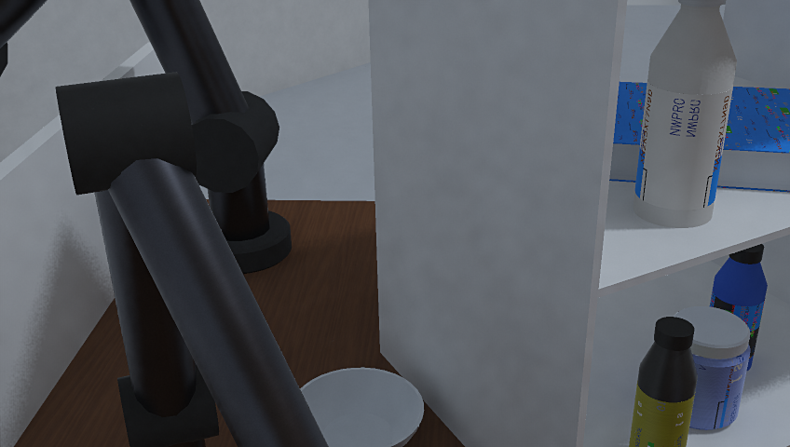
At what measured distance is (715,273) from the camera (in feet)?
3.452

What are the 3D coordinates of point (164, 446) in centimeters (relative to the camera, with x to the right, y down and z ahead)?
(-17.6, 17.0, 66.1)

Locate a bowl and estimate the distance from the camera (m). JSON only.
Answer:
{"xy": [364, 407], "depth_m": 0.836}

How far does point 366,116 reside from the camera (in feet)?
11.522

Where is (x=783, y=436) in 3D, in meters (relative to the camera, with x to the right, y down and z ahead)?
(0.354, 0.194, 0.788)

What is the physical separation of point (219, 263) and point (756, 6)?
2.331ft

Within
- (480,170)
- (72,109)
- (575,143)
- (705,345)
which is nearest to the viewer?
(72,109)

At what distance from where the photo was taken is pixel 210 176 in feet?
3.402

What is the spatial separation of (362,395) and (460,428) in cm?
10.5

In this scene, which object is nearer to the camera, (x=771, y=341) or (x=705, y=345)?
(x=705, y=345)

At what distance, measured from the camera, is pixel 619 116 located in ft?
2.519

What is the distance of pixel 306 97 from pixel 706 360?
3.133m

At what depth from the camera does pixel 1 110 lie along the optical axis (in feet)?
9.736

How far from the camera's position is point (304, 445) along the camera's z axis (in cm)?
49.3

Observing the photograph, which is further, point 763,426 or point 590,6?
point 763,426

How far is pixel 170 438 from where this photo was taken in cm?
65.4

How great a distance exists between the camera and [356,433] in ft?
2.647

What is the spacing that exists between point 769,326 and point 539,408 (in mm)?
416
